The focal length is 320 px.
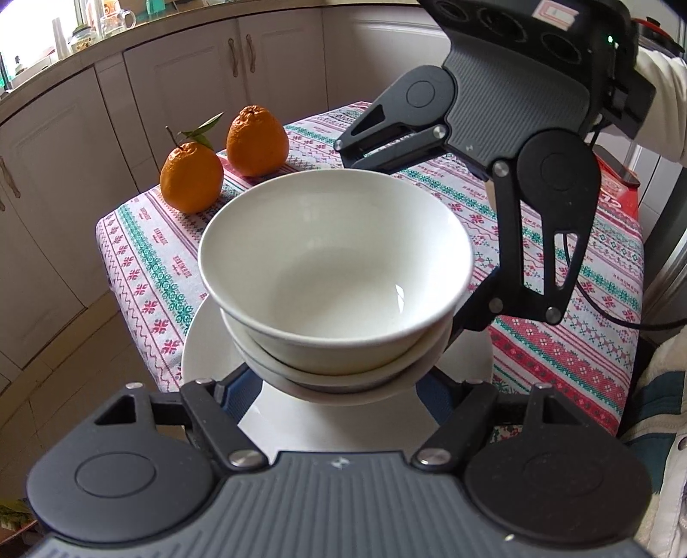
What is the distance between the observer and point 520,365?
206 mm

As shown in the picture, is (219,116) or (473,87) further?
(219,116)

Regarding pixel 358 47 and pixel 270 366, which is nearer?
pixel 270 366

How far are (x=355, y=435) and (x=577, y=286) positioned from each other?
0.253 m

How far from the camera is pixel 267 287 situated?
0.149 metres

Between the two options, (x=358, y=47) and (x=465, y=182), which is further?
(x=358, y=47)

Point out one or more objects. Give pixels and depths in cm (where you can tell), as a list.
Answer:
- large white plate (205,356): 18.6 cm
- red box (618,193)
- patterned tablecloth (557,344): 21.4 cm

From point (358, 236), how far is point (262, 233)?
4.9cm

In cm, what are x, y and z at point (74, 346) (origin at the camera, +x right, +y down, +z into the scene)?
(-94.6, 20.3, 83.2)

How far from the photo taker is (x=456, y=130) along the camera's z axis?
13.9 centimetres

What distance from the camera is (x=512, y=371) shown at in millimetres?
204

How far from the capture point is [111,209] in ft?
2.518

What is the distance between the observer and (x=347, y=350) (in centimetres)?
8.9

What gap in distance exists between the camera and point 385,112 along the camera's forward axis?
6.43 inches

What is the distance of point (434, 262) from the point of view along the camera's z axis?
14.2cm

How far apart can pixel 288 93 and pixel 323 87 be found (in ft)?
0.597

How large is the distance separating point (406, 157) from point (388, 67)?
1019mm

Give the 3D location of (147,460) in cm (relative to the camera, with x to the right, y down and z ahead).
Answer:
(-4.1, 3.6, 5.1)
